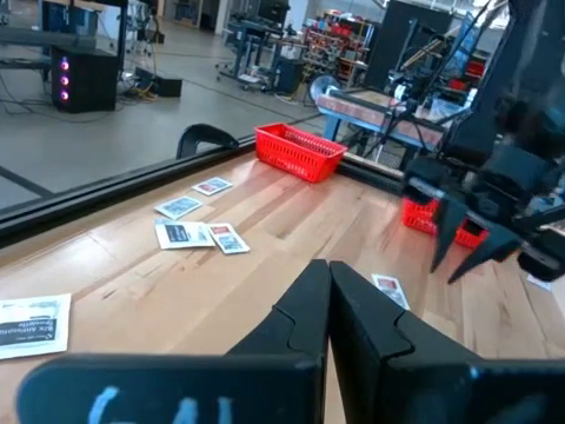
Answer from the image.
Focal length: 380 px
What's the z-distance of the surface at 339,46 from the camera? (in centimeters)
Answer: 367.8 centimetres
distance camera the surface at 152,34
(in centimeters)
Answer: 377.9 centimetres
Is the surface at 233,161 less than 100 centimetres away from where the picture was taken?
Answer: yes
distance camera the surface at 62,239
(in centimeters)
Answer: 36.3 centimetres
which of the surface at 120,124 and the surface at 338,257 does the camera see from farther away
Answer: the surface at 120,124
